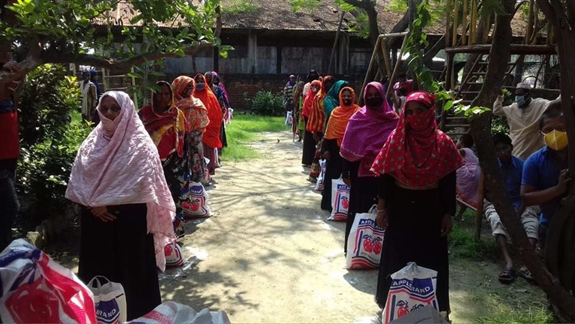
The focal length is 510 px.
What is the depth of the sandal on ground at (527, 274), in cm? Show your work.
Edge pixels: (518, 271), (534, 280)
Physical size ~ 17.1 cm
Apparent size = sqrt((534 - 518)**2 + (280 - 271)**2) = 18 px
Depth = focal length * physical size / apparent size = 510 * 17.1 / 18 = 484.5 cm
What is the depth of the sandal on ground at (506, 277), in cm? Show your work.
Edge pixels: (498, 276), (515, 276)
Physical size ~ 16.0 cm
Apparent size = 515 - 498 = 17 px
Depth = focal length * physical size / apparent size = 510 * 16.0 / 17 = 480.0 cm
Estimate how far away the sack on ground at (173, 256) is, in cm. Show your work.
Edge pixels: (174, 242), (174, 267)
Physical size ~ 23.3 cm
Apparent size = 267 - 242 = 25 px
Depth = focal length * physical size / apparent size = 510 * 23.3 / 25 = 475.3 cm
